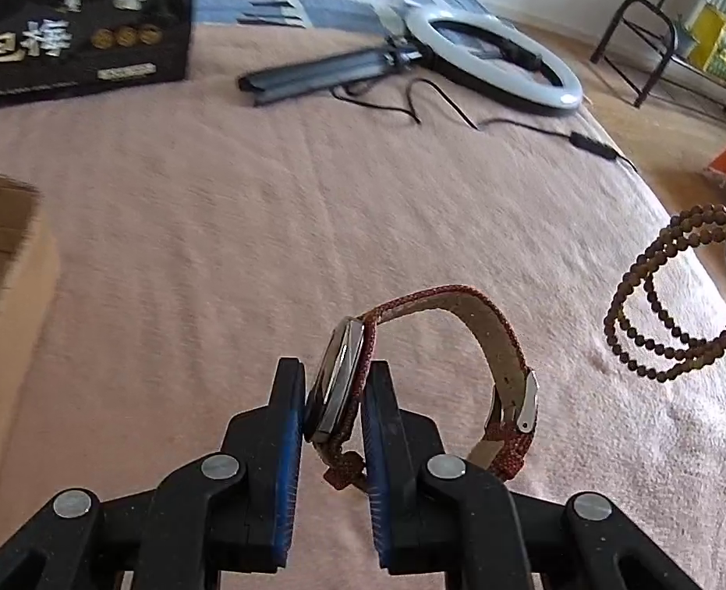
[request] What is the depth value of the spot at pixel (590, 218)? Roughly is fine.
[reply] Approx. 41 cm
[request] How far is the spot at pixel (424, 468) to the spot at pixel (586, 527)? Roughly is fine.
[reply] Approx. 3 cm
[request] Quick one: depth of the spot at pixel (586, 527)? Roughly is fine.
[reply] Approx. 6 cm
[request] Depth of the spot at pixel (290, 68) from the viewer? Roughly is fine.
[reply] Approx. 38 cm
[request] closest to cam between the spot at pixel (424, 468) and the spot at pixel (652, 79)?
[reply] The spot at pixel (424, 468)
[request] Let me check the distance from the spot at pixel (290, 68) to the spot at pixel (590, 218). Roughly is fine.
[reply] Approx. 31 cm
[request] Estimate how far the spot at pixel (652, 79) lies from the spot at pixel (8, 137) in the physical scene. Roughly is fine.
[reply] Approx. 193 cm
